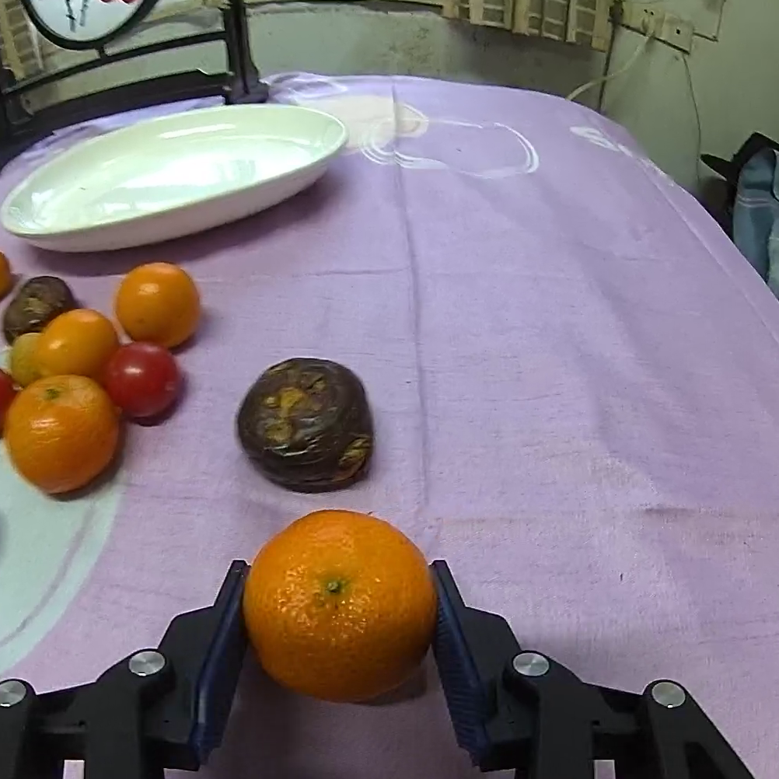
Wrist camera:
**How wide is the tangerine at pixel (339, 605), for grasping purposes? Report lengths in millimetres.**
The estimated width of the tangerine at pixel (339, 605) is 42 mm.

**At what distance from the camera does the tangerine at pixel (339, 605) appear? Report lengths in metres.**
The z-distance from the camera to the tangerine at pixel (339, 605) is 0.09 m.

